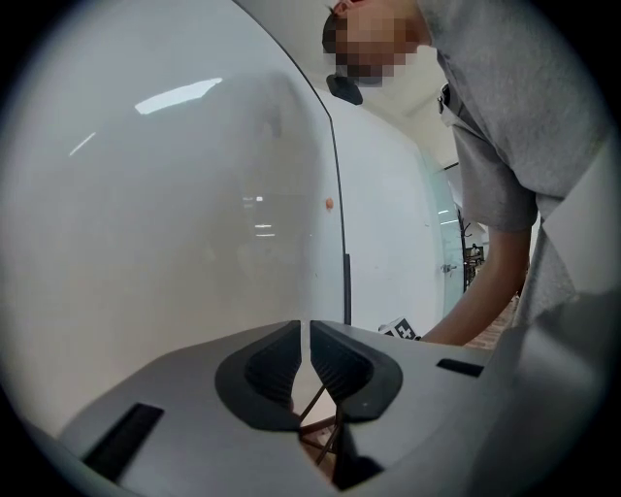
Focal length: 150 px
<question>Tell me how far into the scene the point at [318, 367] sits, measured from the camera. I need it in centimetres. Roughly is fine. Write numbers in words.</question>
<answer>Nine centimetres.</answer>
